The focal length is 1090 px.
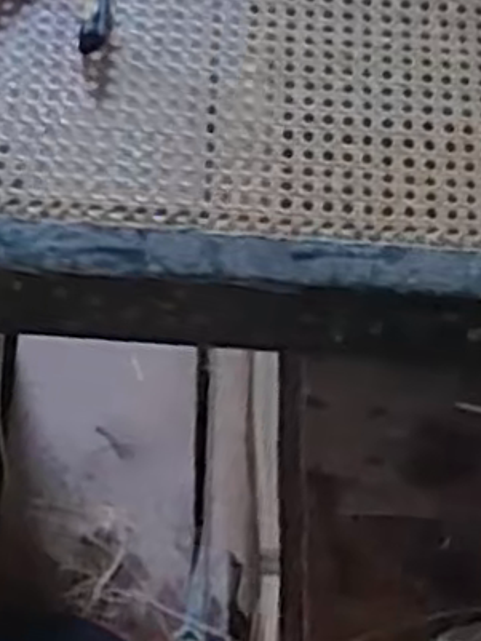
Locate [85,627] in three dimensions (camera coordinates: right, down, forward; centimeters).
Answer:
(-17.6, 34.7, 122.5)

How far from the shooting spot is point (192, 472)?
133.0cm

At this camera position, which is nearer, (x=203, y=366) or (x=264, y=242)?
(x=264, y=242)

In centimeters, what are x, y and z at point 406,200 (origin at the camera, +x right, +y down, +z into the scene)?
(10.0, -7.3, 66.9)

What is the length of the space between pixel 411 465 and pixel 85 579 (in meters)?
0.648

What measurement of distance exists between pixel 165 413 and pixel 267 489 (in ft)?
0.518

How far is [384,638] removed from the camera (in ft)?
2.194

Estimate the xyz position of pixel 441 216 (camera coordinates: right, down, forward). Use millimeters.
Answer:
(121, -63, 668)

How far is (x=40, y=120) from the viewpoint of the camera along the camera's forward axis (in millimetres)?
669

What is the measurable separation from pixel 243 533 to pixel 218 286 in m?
0.711

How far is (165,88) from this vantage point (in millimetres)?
688

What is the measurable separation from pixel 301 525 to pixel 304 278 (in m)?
0.164

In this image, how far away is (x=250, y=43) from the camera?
0.716m

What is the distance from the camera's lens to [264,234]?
2.144 feet

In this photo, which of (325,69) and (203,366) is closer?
(325,69)

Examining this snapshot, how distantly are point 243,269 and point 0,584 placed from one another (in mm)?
749

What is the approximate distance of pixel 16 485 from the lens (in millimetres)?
1310

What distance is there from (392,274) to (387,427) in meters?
0.111

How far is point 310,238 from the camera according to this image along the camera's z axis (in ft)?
2.145

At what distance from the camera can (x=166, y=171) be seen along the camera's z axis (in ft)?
2.173
